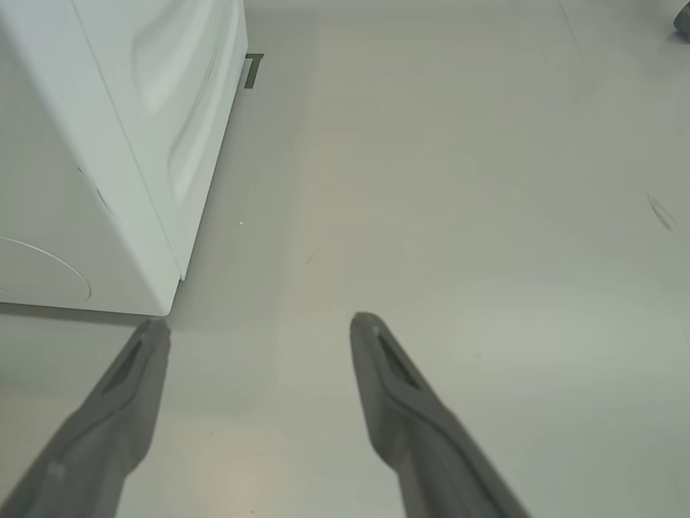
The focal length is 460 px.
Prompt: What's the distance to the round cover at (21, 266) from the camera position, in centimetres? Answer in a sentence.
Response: The depth of the round cover at (21, 266) is 32.3 cm.

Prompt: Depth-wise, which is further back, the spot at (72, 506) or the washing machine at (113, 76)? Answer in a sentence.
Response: Looking at the spot at (72, 506) and the washing machine at (113, 76), the one further back is the washing machine at (113, 76).

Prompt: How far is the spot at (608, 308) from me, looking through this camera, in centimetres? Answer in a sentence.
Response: The estimated depth of the spot at (608, 308) from the camera is 44.7 cm.

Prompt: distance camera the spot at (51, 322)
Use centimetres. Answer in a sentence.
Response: The camera sees the spot at (51, 322) at a depth of 40.1 cm.

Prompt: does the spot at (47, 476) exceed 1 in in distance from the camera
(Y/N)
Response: Y

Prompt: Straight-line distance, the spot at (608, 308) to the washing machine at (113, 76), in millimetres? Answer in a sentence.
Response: The 3D distance between the spot at (608, 308) and the washing machine at (113, 76) comes to 437 mm.

